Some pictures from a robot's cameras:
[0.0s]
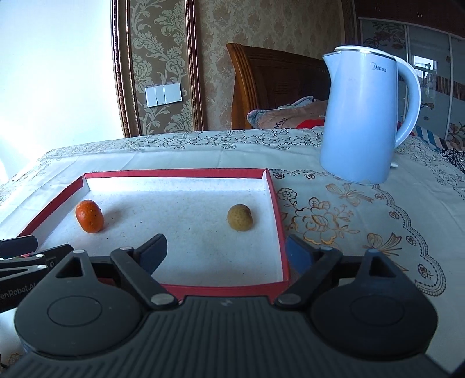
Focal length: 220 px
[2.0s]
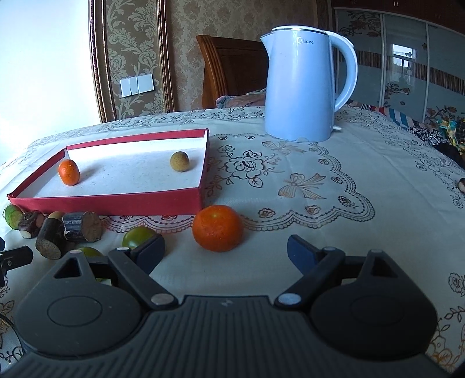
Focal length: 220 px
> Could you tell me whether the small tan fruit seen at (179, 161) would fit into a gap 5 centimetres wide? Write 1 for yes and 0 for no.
1
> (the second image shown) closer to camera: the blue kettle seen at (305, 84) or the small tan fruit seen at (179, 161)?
The small tan fruit.
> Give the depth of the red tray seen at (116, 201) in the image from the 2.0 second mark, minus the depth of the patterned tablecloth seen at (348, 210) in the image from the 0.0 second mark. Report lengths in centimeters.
-4.5 centimetres.
